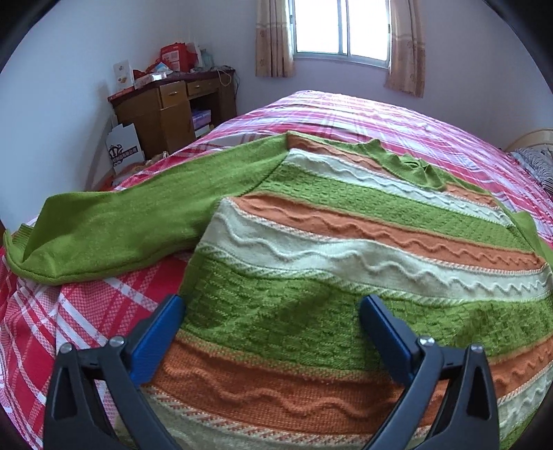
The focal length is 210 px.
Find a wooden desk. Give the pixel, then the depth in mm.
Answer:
[172,103], 1144 mm

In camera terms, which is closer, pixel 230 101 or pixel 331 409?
pixel 331 409

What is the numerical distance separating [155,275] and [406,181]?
27.4cm

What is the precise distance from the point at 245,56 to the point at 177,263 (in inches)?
91.98

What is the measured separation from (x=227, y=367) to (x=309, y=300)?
5.1cm

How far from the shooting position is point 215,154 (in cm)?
22.9

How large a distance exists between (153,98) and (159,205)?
1.393m

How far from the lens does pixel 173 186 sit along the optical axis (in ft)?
0.621

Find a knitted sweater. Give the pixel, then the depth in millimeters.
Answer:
(311, 242), 135 millimeters

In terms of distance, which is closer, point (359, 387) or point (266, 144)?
point (359, 387)

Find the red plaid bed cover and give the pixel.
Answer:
[69,311]

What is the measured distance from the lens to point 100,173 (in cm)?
120.9

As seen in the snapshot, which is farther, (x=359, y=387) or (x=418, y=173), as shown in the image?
(x=418, y=173)

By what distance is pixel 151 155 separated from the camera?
134.9 cm

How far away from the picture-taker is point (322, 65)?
1.477m

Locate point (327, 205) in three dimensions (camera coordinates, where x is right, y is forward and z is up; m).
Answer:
(0.046, 0.165, 0.024)

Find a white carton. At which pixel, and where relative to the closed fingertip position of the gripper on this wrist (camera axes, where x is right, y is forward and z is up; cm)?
(124, 147), offset (-111.2, 110.9, 70.8)

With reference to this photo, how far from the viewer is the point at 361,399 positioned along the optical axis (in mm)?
68

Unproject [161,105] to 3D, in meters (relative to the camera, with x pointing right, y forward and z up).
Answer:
(-0.716, 1.065, 0.853)

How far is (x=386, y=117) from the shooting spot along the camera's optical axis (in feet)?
1.794

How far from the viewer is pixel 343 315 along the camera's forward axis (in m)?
0.099

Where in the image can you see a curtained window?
[340, 27]
